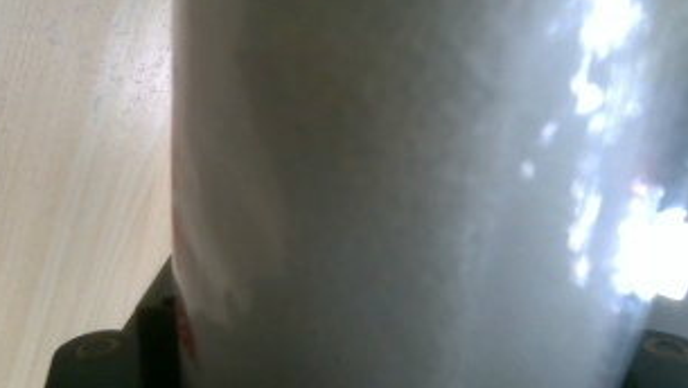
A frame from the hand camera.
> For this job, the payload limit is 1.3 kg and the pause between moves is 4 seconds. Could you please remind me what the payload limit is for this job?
The payload limit for this job is 1.3 kg.
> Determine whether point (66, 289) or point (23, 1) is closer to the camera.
point (23, 1)
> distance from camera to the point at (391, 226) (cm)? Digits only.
5.3
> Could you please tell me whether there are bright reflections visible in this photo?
Yes, there are bright reflections on the right side.
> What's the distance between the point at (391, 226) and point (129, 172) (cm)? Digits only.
22.6
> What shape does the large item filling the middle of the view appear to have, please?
It appears to be roughly cylindrical, with fairly straight sides.
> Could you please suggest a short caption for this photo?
Blurry close-up from a gripper camera
